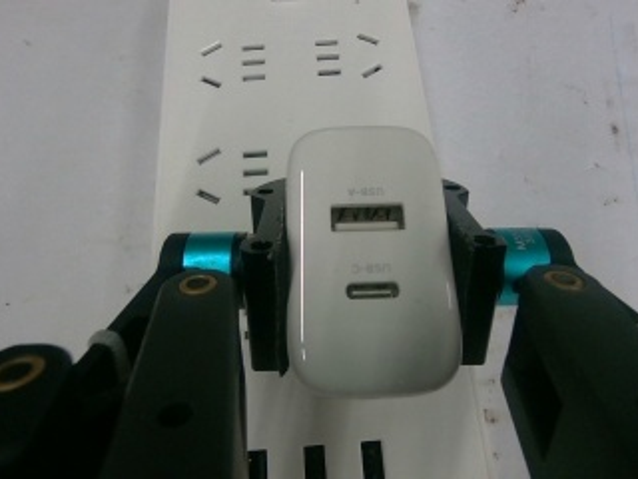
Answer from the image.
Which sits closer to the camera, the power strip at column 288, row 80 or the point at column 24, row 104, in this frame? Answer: power strip at column 288, row 80
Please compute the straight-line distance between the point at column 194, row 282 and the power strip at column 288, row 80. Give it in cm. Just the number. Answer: 8.9
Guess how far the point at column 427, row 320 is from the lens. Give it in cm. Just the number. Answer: 8.6
